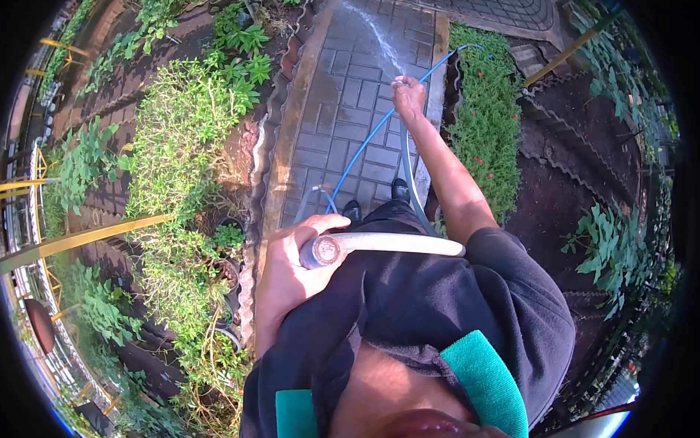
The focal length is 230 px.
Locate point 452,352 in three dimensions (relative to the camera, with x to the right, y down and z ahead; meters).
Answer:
(0.071, 0.092, 0.125)

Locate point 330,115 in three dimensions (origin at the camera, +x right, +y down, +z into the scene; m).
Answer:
(-0.108, -0.597, 1.217)

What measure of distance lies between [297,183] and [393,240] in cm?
116.7

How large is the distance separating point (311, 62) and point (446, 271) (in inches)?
56.40

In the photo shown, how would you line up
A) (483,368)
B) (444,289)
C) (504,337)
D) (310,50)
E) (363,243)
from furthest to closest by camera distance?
(310,50) → (363,243) → (444,289) → (504,337) → (483,368)

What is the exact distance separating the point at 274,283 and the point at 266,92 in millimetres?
1294

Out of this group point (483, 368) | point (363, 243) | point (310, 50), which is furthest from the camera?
point (310, 50)

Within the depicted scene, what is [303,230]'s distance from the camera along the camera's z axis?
214 mm

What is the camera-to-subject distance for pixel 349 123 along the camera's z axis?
122.1 cm

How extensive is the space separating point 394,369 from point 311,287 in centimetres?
11.5

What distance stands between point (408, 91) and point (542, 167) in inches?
57.57

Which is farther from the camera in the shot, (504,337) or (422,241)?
(422,241)

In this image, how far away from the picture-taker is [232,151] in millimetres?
1223

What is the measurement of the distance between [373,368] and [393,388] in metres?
0.024

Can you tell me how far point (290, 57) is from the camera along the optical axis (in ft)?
3.489

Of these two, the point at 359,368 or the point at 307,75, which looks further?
the point at 307,75

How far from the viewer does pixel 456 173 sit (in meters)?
0.347

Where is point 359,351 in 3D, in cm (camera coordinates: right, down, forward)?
(0.9, 11.2, 16.9)

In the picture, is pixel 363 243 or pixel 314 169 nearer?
pixel 363 243

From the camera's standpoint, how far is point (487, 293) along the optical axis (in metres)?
0.169

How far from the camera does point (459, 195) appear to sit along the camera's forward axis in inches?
13.33

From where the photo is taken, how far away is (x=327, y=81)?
1.180 meters

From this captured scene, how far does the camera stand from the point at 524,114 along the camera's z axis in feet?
4.055
